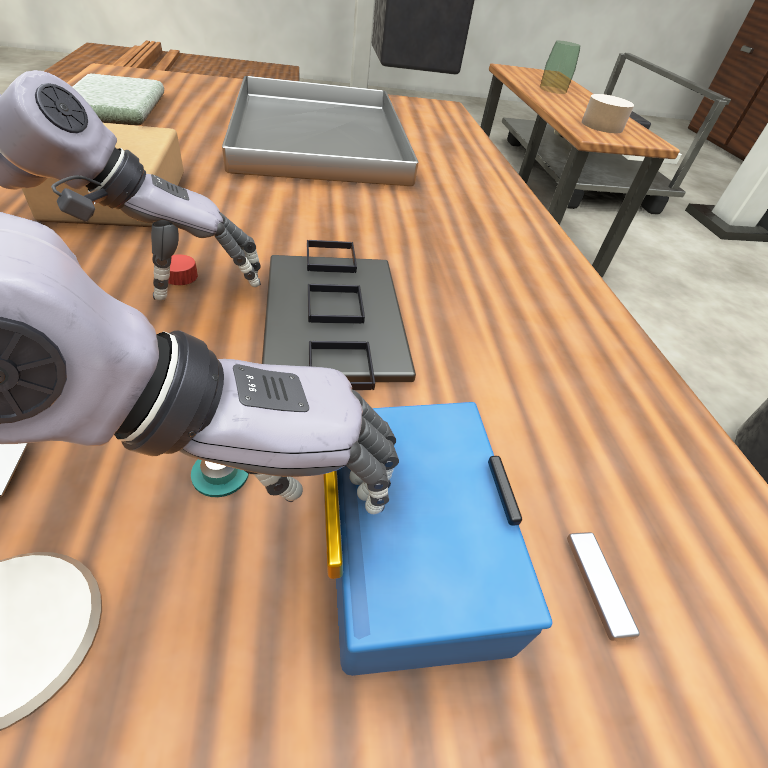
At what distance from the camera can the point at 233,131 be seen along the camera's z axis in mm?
991

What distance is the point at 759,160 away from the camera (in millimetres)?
2796

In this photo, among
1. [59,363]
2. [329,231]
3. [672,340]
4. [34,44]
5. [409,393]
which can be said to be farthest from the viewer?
[34,44]

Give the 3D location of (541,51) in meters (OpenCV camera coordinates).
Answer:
(1.517, -3.203, 4.519)

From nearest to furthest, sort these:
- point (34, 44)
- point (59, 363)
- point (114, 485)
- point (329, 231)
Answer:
point (59, 363) < point (114, 485) < point (329, 231) < point (34, 44)

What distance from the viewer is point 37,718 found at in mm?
300

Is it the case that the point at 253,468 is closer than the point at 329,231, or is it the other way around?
the point at 253,468

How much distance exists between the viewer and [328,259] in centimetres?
71.0

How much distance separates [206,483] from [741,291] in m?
2.966

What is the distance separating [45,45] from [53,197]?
16.075 feet

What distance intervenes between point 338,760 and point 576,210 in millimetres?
3255

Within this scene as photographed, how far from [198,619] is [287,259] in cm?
49.9

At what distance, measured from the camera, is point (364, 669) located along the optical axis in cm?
32.4

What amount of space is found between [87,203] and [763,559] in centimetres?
72.6

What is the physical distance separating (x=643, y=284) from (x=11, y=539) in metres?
2.684

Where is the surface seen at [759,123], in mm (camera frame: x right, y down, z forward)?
(3201, -2221, 3998)

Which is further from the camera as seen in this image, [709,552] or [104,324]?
[709,552]

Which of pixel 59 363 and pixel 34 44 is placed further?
pixel 34 44

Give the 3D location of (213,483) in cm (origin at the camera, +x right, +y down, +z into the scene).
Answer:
(-15.5, 9.0, 42.6)

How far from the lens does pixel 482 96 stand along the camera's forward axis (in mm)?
4734

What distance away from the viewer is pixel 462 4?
2.901m

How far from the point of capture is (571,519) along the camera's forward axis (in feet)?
1.488

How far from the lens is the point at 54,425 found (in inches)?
7.68
